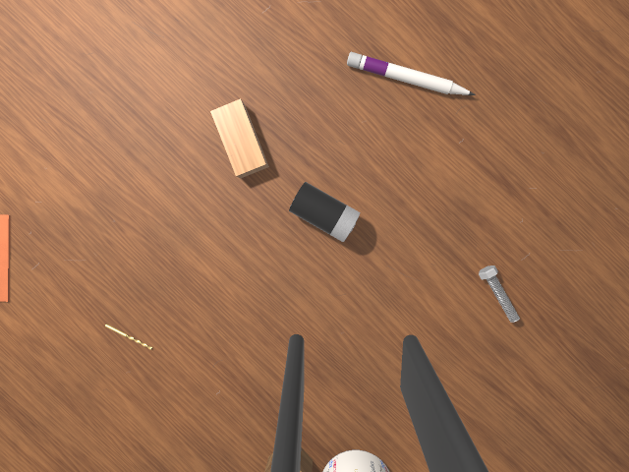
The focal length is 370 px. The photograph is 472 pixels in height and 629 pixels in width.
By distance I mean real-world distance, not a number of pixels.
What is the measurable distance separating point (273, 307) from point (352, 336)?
8.6 centimetres

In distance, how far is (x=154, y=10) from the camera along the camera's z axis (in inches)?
14.62

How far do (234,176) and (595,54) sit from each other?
0.37 meters

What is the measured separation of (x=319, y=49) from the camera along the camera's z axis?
14.41 inches

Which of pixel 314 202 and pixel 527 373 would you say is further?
pixel 527 373

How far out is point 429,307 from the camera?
0.37 meters

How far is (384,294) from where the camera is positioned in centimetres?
37.3

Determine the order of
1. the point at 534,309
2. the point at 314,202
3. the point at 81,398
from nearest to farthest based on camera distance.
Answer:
1. the point at 314,202
2. the point at 534,309
3. the point at 81,398

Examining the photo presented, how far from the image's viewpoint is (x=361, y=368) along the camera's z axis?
37.7 centimetres

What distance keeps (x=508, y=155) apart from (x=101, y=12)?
43.5 centimetres

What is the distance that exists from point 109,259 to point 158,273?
5.4 cm

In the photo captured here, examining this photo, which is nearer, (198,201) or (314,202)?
(314,202)

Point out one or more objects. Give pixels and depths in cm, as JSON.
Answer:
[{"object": "battery", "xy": [324, 211], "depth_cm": 33.9}, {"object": "bolt", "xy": [498, 291], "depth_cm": 35.6}, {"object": "marker", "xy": [405, 75], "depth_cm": 35.2}, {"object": "block", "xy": [239, 139], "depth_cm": 35.5}]

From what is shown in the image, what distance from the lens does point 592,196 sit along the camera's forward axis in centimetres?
36.1

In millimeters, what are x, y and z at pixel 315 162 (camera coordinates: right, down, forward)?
(1, -74, 371)

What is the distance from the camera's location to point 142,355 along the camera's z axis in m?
0.39

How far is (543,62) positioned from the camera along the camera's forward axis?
0.36 meters

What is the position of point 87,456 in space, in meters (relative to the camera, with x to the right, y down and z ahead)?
(-0.243, 0.237, 0.393)
